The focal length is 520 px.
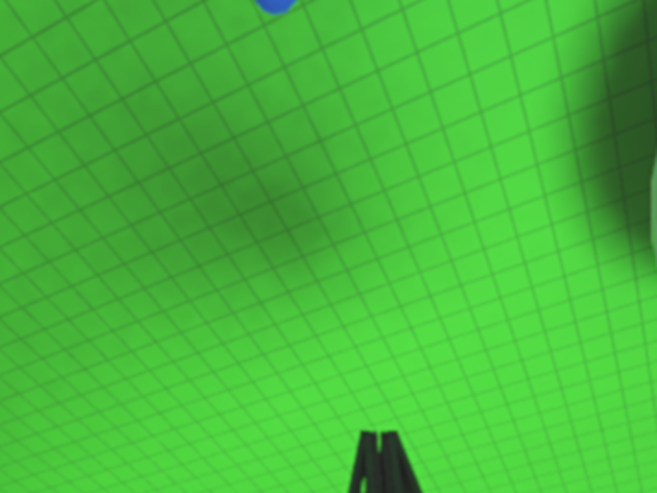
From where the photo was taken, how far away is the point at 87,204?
20.8cm

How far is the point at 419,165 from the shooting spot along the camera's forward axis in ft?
0.650

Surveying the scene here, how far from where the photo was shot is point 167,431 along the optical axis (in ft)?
0.915

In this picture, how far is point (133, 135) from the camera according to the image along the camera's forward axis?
193 mm

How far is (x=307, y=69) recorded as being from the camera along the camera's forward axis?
181 mm

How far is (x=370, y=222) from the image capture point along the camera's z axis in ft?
0.692

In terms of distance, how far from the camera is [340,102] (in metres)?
0.186

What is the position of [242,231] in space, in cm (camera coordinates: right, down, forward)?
(-3.5, -0.6, 21.4)

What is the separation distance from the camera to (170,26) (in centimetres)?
17.4

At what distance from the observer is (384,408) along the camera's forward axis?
269mm
